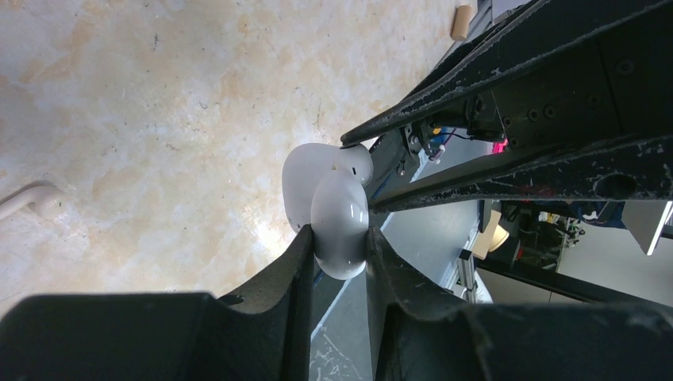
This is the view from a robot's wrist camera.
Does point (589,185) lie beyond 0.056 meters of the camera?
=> Yes
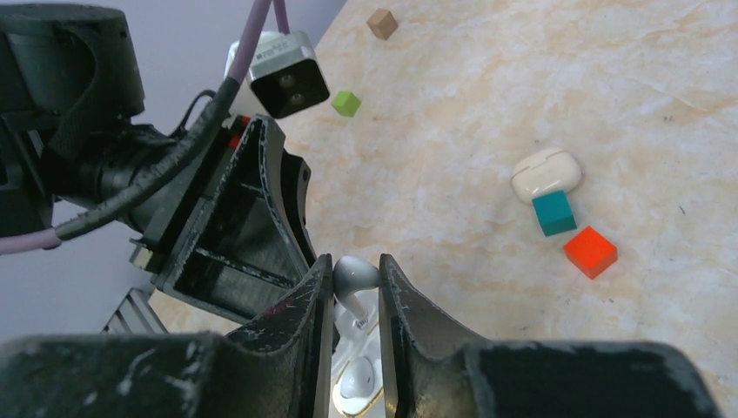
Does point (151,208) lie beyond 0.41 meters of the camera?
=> No
